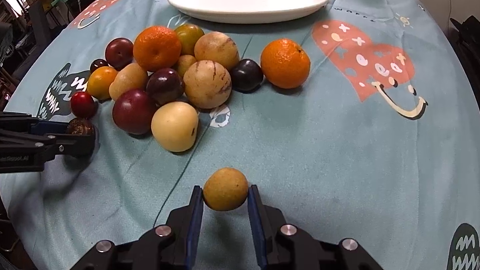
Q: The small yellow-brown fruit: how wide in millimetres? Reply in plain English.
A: 25 mm
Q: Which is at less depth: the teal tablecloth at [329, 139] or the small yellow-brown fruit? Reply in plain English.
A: The small yellow-brown fruit sits closer.
